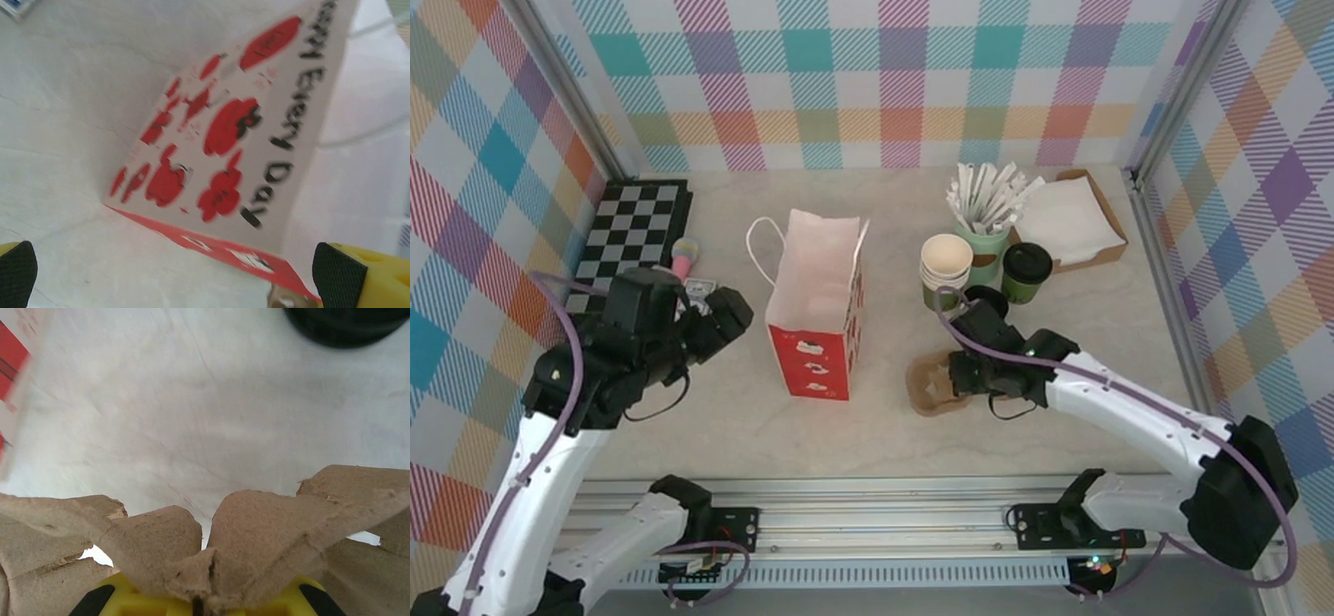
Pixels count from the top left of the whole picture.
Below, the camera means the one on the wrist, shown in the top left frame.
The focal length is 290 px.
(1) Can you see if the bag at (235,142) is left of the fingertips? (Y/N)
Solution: N.
